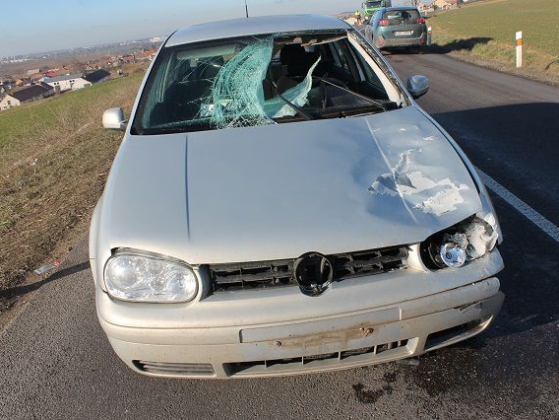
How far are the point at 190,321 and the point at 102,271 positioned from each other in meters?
0.47

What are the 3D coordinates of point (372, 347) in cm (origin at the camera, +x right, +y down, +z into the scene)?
(40, 59, 220)

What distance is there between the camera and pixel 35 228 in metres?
5.33

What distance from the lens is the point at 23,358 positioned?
3.05 m

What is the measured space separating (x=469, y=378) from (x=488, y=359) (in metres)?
0.18

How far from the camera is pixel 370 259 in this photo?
2186 mm

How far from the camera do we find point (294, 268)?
83.1 inches

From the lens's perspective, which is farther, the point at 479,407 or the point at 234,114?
the point at 234,114

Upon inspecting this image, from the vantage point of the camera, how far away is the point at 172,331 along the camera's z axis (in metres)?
2.12

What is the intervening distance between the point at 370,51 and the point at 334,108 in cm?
82

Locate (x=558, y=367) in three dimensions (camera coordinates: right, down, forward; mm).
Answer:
(1351, 760, 2475)

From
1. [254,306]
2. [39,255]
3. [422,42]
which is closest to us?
[254,306]

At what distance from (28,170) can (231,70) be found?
6326 millimetres

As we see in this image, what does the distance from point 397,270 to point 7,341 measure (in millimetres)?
2499

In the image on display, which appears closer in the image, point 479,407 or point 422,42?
point 479,407

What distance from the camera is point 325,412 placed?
7.76ft

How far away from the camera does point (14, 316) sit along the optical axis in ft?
11.7

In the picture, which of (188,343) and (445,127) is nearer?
(188,343)

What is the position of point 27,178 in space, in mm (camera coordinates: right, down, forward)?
(-3841, -472, 7939)

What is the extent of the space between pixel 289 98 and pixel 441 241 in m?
1.67

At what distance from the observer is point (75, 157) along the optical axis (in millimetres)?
8747

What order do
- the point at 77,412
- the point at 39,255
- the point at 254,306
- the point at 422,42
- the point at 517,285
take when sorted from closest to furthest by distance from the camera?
1. the point at 254,306
2. the point at 77,412
3. the point at 517,285
4. the point at 39,255
5. the point at 422,42

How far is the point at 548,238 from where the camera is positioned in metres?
3.82
